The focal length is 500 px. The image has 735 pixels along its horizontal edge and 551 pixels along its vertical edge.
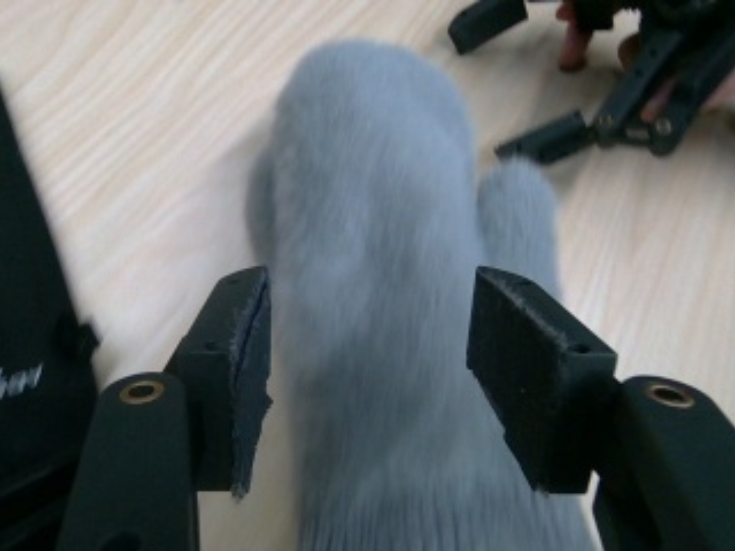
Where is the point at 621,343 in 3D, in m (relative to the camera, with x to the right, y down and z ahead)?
(0.114, 0.031, 0.233)

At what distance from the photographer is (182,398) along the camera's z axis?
2.57 inches

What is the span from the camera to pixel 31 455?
0.14 meters

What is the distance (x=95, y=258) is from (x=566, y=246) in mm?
212

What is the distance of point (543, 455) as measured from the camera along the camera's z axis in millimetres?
78

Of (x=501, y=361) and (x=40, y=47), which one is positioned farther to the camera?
(x=40, y=47)

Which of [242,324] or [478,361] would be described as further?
[478,361]

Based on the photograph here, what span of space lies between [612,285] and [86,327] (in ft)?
0.74

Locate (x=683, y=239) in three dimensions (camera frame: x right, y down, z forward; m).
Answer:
(0.161, -0.018, 0.268)

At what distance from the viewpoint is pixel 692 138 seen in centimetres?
30.4

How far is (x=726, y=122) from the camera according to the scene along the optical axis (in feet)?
1.04

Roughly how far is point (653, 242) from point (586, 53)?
128mm

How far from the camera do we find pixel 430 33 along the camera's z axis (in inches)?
11.63

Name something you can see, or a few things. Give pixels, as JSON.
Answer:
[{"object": "grey mitten", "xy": [382, 230]}]

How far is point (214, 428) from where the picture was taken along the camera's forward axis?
7.1 centimetres

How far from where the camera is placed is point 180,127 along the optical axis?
0.744 ft

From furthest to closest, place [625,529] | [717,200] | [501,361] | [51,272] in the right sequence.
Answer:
[717,200], [51,272], [501,361], [625,529]

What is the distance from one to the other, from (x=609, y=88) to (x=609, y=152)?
0.160 feet
